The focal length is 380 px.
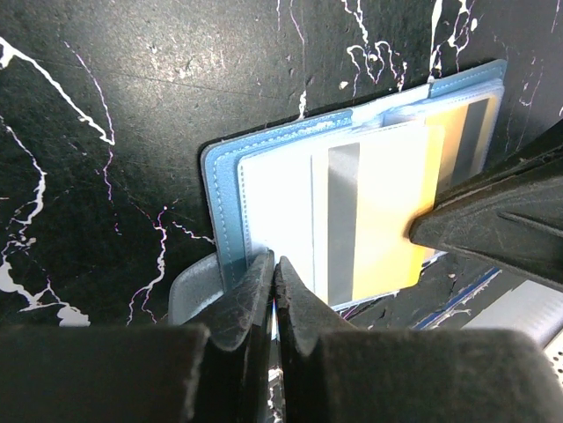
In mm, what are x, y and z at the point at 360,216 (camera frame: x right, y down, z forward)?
(33, 2, 158)

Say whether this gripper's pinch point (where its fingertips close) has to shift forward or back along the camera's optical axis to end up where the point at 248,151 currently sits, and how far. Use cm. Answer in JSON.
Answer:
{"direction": "back", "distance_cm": 2.5}

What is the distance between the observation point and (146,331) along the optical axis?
3.3 centimetres

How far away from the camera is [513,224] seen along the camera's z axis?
15.7 cm

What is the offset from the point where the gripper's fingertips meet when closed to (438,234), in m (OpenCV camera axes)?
(0.071, -0.009, 0.014)

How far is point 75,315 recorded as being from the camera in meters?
0.119

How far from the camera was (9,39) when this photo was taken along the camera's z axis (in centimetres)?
7.9

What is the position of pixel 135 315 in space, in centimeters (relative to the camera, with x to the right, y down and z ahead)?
(-5.1, 3.6, 13.2)

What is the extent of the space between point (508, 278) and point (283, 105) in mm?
338

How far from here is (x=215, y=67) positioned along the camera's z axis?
0.351ft

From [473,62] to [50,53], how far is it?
0.168 meters

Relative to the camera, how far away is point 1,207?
93mm

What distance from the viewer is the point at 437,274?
0.269 meters

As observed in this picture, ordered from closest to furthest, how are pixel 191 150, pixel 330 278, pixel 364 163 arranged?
pixel 191 150, pixel 364 163, pixel 330 278

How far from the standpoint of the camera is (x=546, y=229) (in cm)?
15.3

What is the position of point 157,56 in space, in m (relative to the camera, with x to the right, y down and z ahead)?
(-0.032, -0.040, 0.097)

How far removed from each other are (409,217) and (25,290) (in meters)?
0.144

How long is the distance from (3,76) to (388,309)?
0.235 meters

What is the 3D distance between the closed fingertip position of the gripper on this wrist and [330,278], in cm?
3.5

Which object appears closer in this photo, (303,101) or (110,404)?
(110,404)

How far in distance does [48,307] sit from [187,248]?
4.5 cm

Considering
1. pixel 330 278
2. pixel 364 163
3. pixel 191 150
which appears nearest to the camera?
pixel 191 150

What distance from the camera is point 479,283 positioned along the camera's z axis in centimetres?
32.4

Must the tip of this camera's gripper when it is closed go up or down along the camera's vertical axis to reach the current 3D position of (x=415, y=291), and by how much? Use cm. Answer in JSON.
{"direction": "down", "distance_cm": 3.6}

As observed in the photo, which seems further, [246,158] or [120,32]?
[246,158]

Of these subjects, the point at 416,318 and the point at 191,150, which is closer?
the point at 191,150
